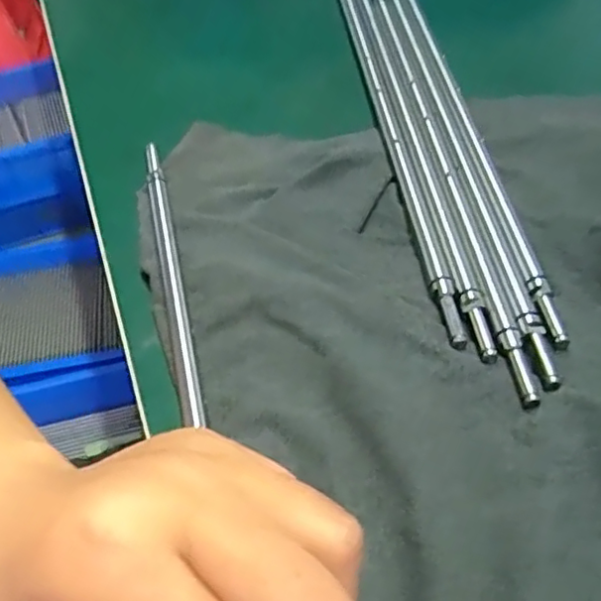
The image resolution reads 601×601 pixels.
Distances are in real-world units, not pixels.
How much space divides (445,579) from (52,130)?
4.072 ft

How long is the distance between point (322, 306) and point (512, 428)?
7.4 cm

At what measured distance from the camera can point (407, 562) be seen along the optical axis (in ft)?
0.515

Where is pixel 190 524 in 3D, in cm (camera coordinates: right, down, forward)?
(-2.2, 4.5, 12.0)

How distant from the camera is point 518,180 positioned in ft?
0.873

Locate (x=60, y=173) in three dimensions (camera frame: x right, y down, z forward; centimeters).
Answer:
(-44.5, -22.9, 123.6)

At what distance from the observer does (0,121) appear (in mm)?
1274

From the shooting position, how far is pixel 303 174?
0.266 m

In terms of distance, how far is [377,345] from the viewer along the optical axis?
205 millimetres

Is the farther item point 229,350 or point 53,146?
point 53,146

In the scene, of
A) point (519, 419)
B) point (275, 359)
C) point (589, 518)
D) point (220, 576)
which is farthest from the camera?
point (275, 359)

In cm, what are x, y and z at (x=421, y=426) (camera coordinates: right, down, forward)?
(3.7, 3.8, 18.4)

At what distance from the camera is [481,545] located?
15.6 cm

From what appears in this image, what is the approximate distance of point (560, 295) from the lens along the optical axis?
0.218 metres

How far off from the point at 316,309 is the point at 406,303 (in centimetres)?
3.1

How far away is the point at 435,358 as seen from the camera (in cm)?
20.2

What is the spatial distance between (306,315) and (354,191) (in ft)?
0.228

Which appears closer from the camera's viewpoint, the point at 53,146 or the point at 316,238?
the point at 316,238

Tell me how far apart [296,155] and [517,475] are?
0.546 feet

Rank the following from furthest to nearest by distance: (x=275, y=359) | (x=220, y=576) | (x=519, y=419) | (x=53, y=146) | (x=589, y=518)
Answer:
(x=53, y=146) → (x=275, y=359) → (x=519, y=419) → (x=589, y=518) → (x=220, y=576)

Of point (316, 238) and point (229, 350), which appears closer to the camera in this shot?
point (229, 350)

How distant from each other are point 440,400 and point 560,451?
3.8 cm

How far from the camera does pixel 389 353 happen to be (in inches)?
7.98
